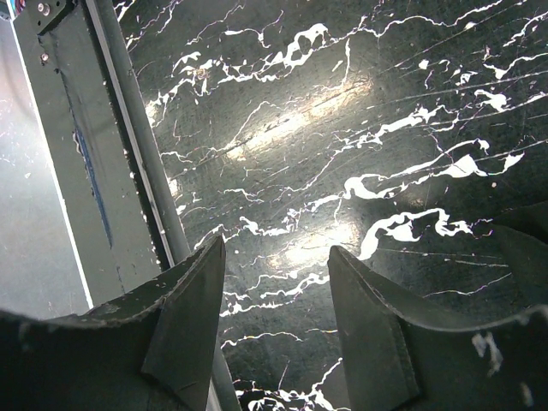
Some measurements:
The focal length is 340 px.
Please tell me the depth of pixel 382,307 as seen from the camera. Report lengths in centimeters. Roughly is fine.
8 centimeters
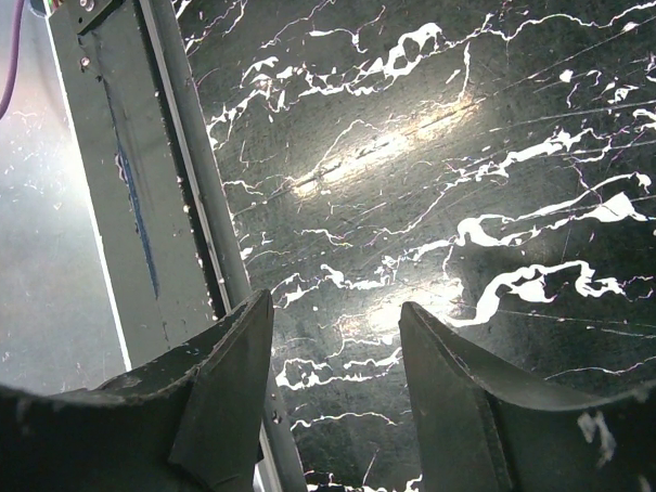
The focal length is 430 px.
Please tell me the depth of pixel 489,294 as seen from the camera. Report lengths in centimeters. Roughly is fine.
26 centimeters
